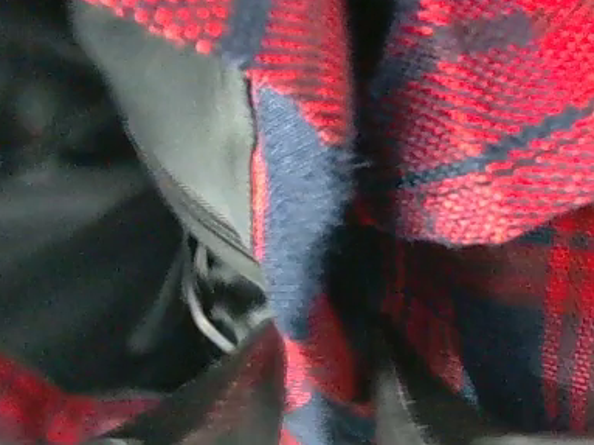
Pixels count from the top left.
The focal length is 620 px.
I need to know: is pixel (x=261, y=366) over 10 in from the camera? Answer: No.
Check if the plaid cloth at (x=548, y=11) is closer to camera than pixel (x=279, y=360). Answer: Yes.
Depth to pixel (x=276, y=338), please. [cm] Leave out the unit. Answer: 13
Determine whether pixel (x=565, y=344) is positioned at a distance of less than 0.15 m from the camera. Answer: Yes.
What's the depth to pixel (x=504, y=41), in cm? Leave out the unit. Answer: 8
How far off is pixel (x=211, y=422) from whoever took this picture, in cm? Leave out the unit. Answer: 8
